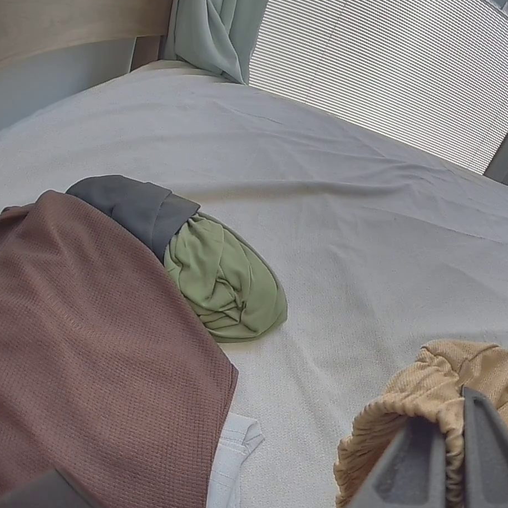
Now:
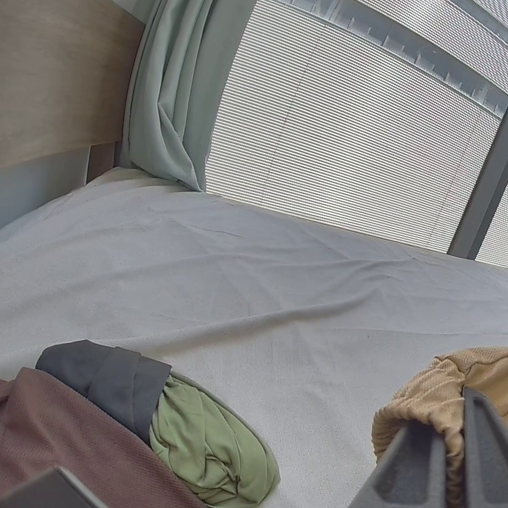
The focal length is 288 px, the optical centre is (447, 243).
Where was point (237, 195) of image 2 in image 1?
[281, 92]
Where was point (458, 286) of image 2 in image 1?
[489, 202]
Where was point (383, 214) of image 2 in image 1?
[422, 130]
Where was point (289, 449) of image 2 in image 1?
[301, 294]
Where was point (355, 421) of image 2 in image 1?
[370, 284]
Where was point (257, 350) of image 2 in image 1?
[286, 210]
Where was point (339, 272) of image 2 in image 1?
[373, 169]
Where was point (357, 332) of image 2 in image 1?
[385, 216]
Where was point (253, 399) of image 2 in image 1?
[274, 247]
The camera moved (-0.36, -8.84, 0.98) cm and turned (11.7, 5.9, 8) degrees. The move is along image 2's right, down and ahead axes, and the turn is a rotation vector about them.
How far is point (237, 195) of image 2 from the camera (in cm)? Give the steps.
In image 1: (281, 92)
Lens distortion: too large to triangulate
Depth by eye ≈ 93.4 cm
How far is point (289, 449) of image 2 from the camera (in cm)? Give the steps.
In image 1: (301, 294)
Lens distortion: too large to triangulate
Depth by eye ≈ 24.5 cm
